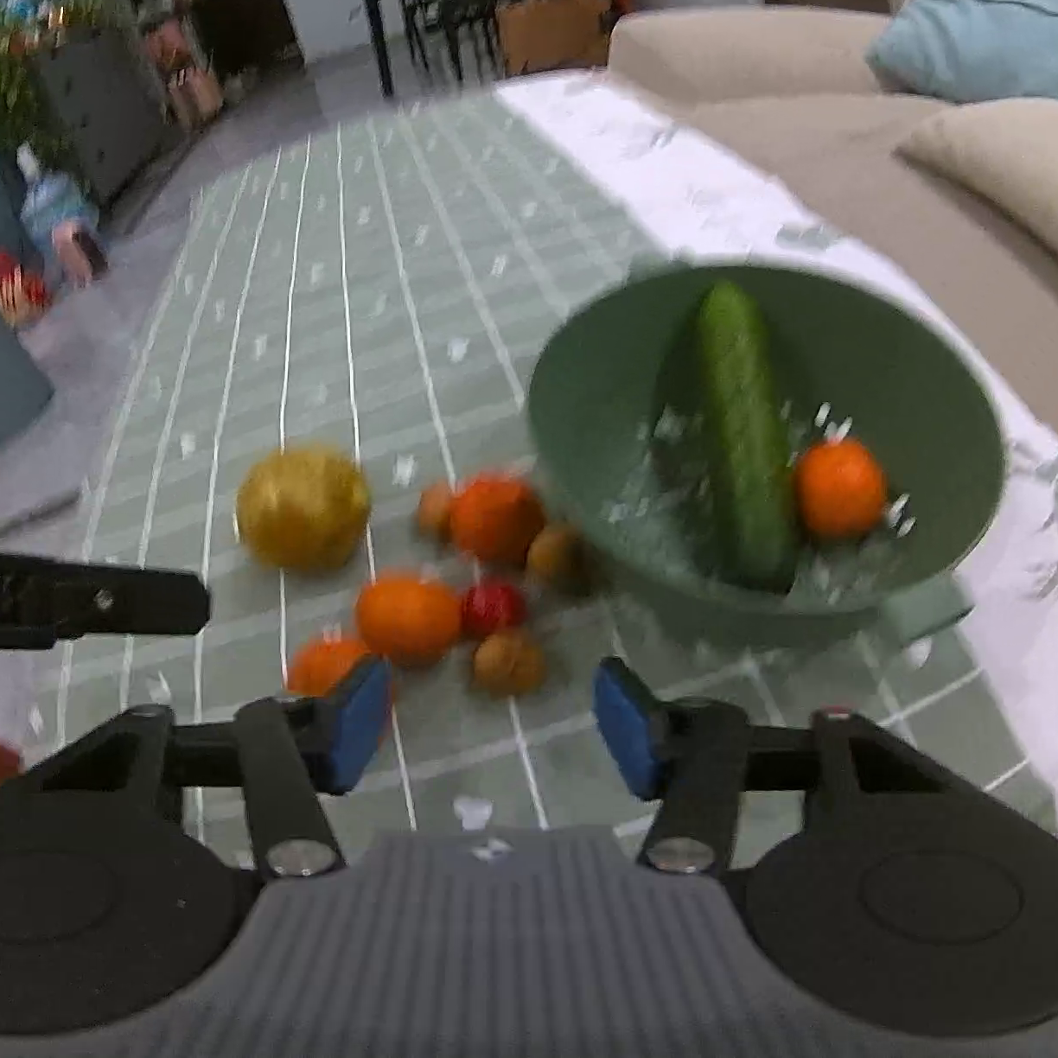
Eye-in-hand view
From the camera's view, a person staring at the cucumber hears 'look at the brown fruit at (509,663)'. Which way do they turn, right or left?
left
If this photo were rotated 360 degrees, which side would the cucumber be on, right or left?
right
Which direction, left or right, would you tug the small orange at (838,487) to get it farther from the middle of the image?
right
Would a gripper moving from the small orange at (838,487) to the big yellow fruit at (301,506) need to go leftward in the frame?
yes
